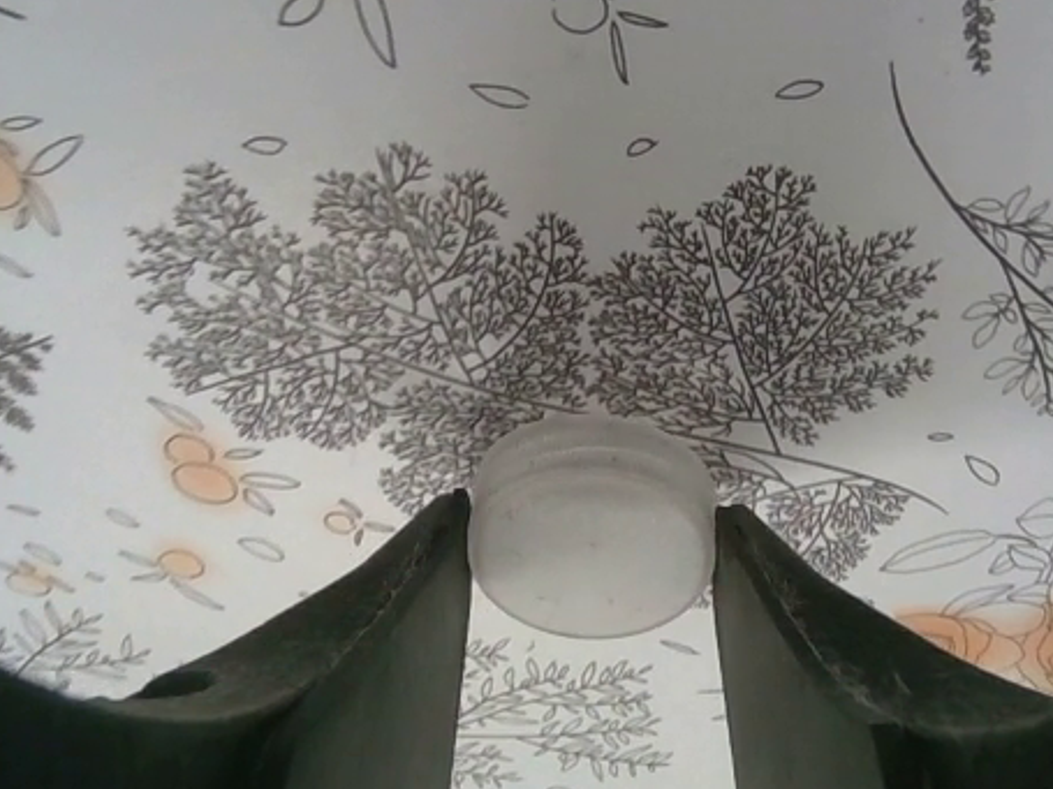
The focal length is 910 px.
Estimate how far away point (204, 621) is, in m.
0.186
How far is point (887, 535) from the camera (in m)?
0.164
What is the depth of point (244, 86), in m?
0.118
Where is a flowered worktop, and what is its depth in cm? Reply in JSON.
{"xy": [556, 82], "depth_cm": 11.6}
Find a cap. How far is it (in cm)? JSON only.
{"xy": [593, 505], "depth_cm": 13.4}
